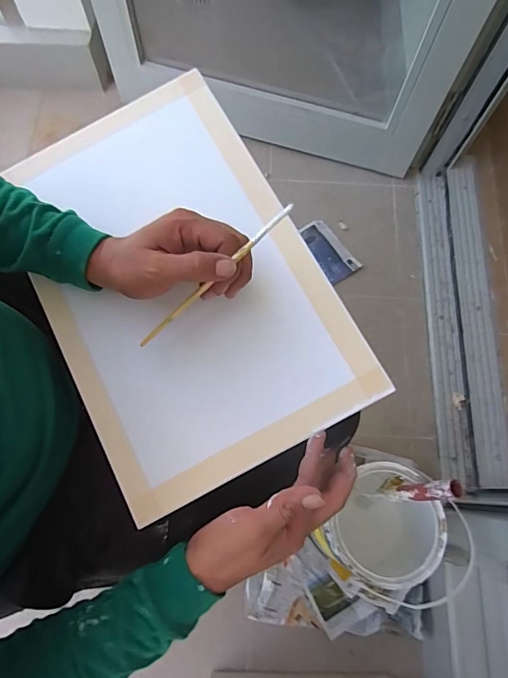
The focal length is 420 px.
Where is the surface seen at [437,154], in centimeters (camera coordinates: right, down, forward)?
(41.9, -41.9, 99.0)

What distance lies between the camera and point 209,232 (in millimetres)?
347

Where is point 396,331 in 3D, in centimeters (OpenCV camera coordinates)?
(30.7, -1.4, 92.4)

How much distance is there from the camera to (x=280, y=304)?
0.40 meters

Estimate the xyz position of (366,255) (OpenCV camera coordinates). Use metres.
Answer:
(0.256, -0.189, 0.976)

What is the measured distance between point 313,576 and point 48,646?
530 millimetres

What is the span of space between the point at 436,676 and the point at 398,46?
4.489ft

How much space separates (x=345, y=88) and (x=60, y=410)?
1149mm

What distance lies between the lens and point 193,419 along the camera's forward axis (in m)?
0.39

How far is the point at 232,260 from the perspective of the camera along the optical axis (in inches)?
13.51

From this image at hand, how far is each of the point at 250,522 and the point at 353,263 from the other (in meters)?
0.75

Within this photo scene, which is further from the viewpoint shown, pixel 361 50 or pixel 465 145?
pixel 361 50

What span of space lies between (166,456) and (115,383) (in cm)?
8.5

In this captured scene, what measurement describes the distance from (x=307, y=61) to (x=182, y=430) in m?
1.16

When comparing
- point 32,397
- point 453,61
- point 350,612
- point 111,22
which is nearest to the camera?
point 32,397

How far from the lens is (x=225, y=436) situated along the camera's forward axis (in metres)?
0.38

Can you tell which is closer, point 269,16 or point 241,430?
point 241,430

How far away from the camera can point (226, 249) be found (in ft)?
1.14

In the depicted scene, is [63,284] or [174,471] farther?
[63,284]

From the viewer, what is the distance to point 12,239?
364 millimetres

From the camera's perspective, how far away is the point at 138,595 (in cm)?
32.5

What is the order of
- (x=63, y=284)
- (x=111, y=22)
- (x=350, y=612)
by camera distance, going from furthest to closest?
1. (x=111, y=22)
2. (x=350, y=612)
3. (x=63, y=284)

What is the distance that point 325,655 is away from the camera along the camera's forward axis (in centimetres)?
71.6
